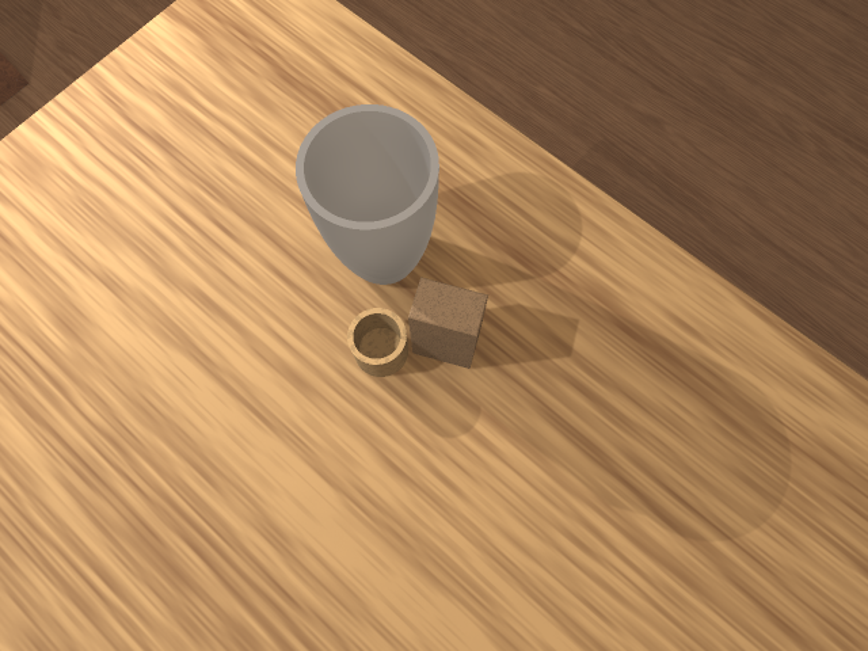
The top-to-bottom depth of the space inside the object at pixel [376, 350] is 31 mm.
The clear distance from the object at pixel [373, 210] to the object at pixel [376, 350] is 21 mm.
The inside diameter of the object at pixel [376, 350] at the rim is 30 mm.
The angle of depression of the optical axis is 72°.
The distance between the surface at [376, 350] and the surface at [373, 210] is 100 mm.
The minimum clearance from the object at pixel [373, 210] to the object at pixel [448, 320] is 19 mm.
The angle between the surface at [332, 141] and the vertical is 1°.
